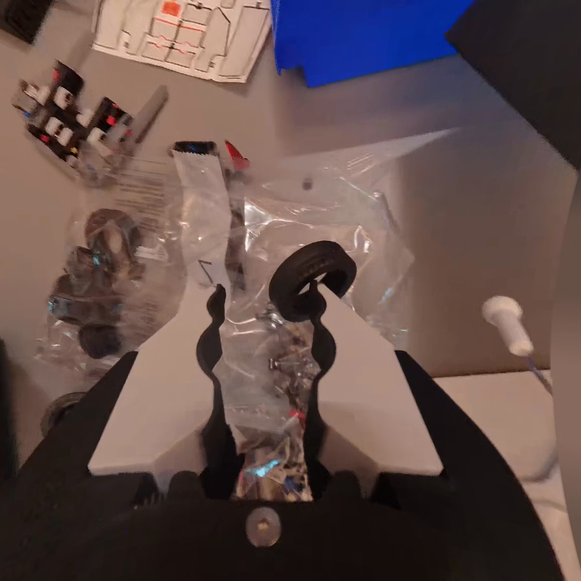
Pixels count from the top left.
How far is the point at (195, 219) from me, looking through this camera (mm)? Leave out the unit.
197
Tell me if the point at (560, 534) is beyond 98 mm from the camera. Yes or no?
Yes.
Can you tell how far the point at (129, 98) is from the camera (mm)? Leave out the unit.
268
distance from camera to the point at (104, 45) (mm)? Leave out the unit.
274
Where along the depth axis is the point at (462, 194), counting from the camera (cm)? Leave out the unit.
23
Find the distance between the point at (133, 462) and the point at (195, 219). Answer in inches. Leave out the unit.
6
